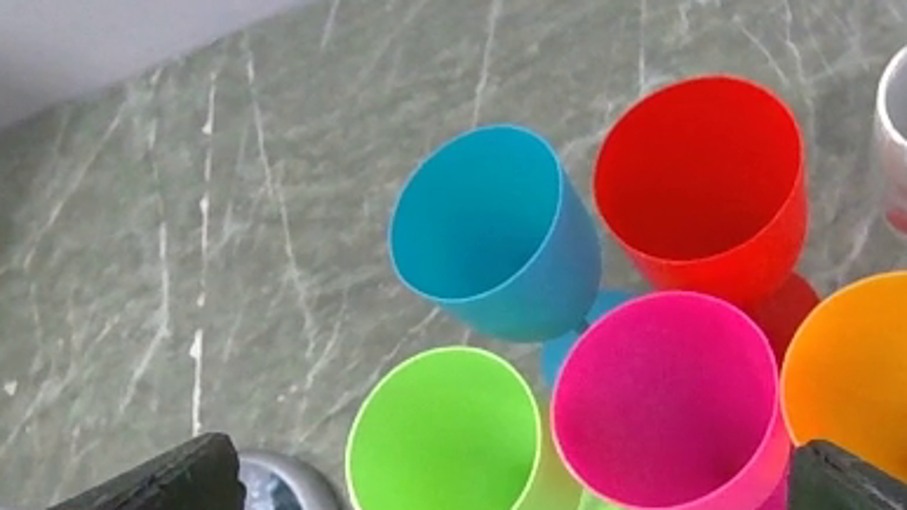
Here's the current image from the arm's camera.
Q: I need to know whether the blue cup at 492,224 is less than 200 millimeters from the hand's fingertips.
A: No.
Q: how much do we shift the wrist sideways to center the fingers on the red cup at 701,193
Tell me briefly.
A: About 71 millimeters right, I think.
Q: Depth to the red cup at 701,193, please. Answer in a sentence.
A: I'd say 418 millimeters.
